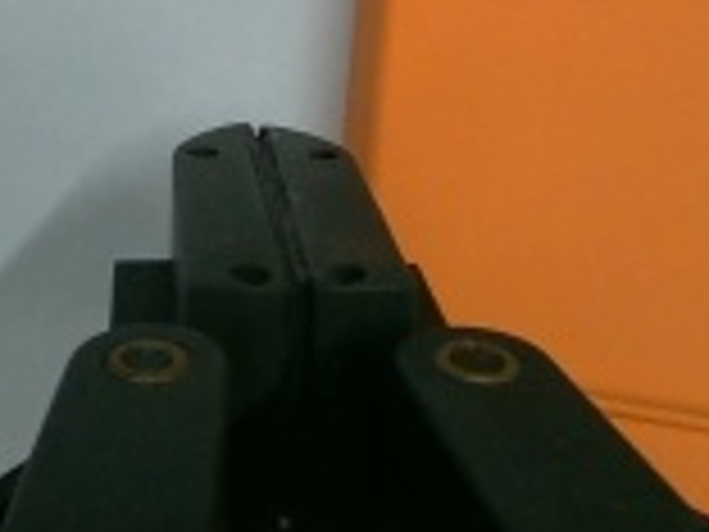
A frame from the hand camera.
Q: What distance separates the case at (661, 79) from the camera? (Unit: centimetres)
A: Roughly 12.6 cm.
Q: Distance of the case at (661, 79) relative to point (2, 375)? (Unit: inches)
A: Approximately 3.4 in.
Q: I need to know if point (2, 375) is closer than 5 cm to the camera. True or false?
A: false
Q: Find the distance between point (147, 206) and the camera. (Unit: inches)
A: About 4.4 in from the camera.
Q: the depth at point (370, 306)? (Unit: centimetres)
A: Looks like 7.7 cm.
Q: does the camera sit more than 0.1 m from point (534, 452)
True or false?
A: false
